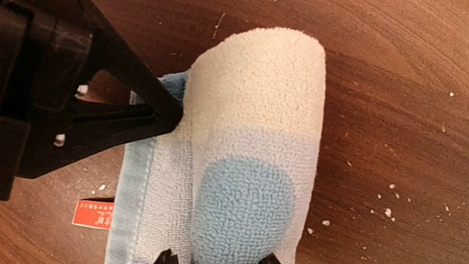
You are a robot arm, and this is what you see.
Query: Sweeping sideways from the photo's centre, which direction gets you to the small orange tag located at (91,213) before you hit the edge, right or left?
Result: left
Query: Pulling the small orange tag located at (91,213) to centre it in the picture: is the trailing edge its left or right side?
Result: left
